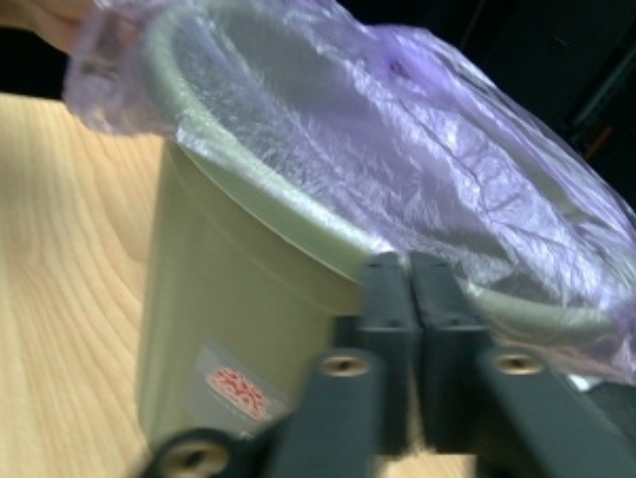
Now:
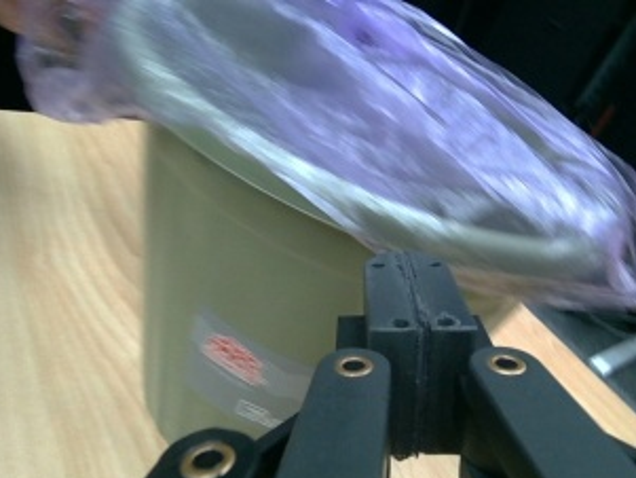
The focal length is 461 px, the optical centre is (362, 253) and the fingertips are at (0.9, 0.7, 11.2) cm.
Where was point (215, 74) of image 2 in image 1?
[248, 107]
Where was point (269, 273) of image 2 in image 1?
[287, 317]
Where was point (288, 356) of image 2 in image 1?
[291, 393]
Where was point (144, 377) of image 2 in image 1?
[138, 391]
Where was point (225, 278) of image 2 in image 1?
[239, 316]
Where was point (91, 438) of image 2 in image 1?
[79, 455]
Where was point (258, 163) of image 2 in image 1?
[279, 207]
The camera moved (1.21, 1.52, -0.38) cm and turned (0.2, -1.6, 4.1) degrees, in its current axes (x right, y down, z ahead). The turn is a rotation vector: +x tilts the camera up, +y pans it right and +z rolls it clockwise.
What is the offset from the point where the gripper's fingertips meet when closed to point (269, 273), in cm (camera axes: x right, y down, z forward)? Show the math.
Same point in image 1: (287, 317)
Lens distortion: small
With the camera's turn undone = (287, 317) rotated by (-0.2, 1.6, -4.1) degrees = (305, 323)
Disparity in y = 323 − 273 = 50 px
Pixels from centre = 323 − 253 = 70 px
Depth = (focal length × move down − pixels from centre × move ahead) / disparity = (461 × 1.52 − 70 × (-0.38)) / 50 = (700.72 − (-26.6)) / 50 = 727.32 / 50 = 14.5 cm
Right of the camera = (x − centre x) × depth / focal length = (269 − 362) × 14.5 / 461 = -2.9 cm
Down from the camera = (y − centre y) × depth / focal length = (273 − 253) × 14.5 / 461 = 0.6 cm
Offset = (right, down, depth) − fingertips = (-2.9, 0.6, 14.5) − (0.9, 0.7, 11.2) = (-3.8, -0.1, 3.3) cm
Between the fingers? no
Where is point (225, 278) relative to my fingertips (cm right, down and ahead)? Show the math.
Same point in image 1: (239, 316)
Lens distortion: small
With the camera's turn undone = (239, 316) rotated by (-0.2, 1.6, -4.1) degrees = (257, 325)
Disparity in y = 325 − 278 = 47 px
Pixels from centre = 325 − 253 = 72 px
Depth = (focal length × move down − pixels from centre × move ahead) / disparity = (461 × 1.52 − 72 × (-0.38)) / 47 = (700.72 − (-27.36)) / 47 = 728.08 / 47 = 15.5 cm
Right of the camera = (x − centre x) × depth / focal length = (225 − 362) × 15.5 / 461 = -4.6 cm
Down from the camera = (y − centre y) × depth / focal length = (278 − 253) × 15.5 / 461 = 0.8 cm
Offset = (right, down, depth) − fingertips = (-4.6, 0.8, 15.5) − (0.9, 0.7, 11.2) = (-5.5, 0.1, 4.3) cm
Between the fingers? no
